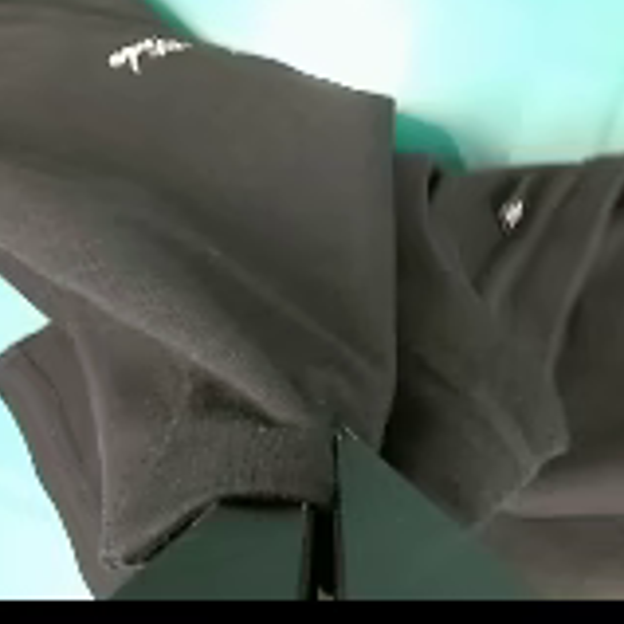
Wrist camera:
Query: which is deeper the surface at [441, 535] or the surface at [574, 139]
Result: the surface at [574, 139]
Query: Depth of the surface at [551, 68] from the viewer?
Result: 11.8 in
Query: As seen in the photo, which lies farther from the camera: the surface at [417, 523] or the surface at [567, 139]?
Result: the surface at [567, 139]
Query: If I'm looking through this camera, how far away is the surface at [457, 92]?
Result: 12.2 in
Query: Find the distance between the surface at [618, 241] and the camera.
Result: 11.8 in
